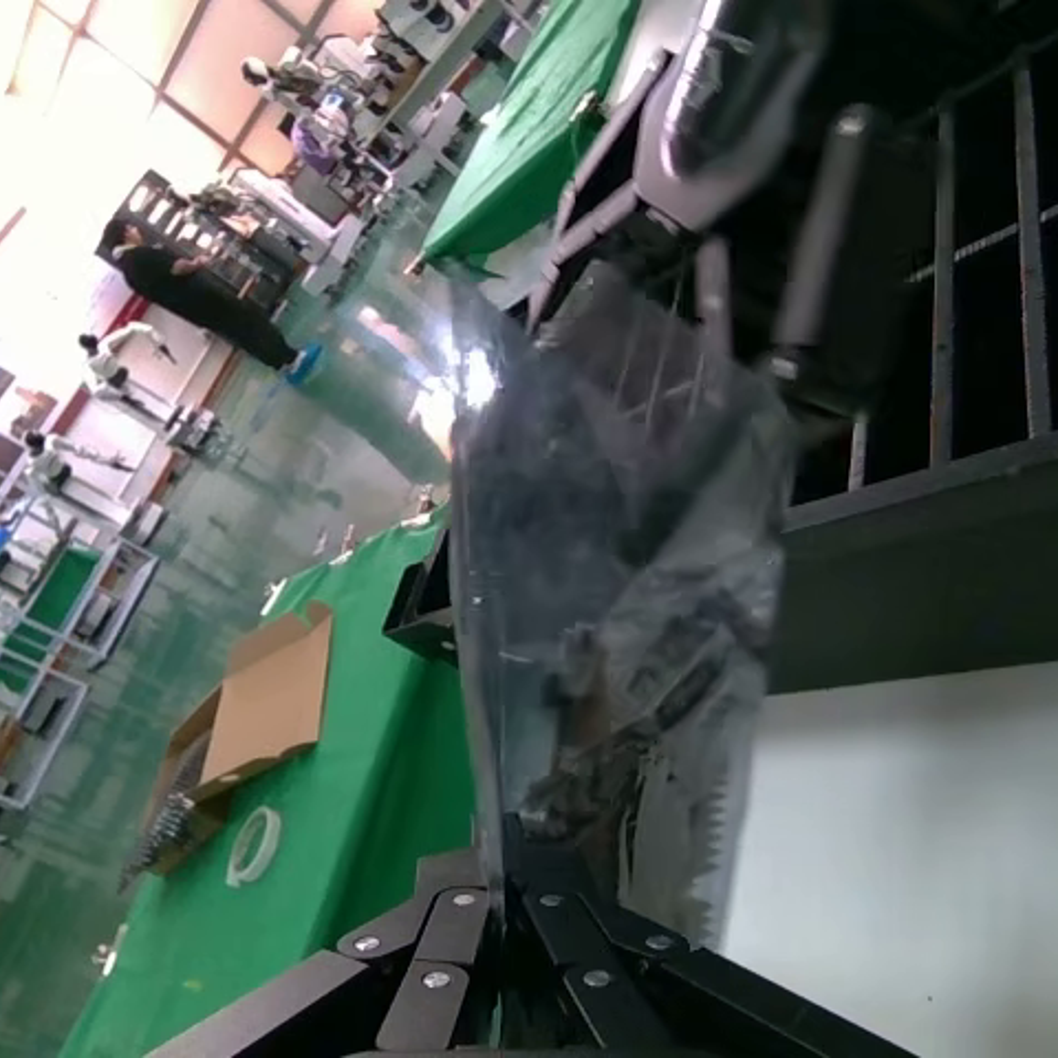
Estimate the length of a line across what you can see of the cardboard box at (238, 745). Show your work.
True size ≈ 43.9 cm
Edges: (152, 870), (331, 611)
Size in the image = √((331 - 152)² + (870 - 611)²) = 315 px
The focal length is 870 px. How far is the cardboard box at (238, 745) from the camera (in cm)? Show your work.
Distance = focal length × true size / size in the image = 870 × 43.9 / 315 = 121.2 cm
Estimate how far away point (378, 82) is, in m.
5.172
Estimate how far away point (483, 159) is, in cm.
200.9
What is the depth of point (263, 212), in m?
6.784
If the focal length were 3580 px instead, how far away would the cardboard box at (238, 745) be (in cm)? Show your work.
Distance = focal length × true size / size in the image = 3580 × 43.9 / 315 = 498.9 cm
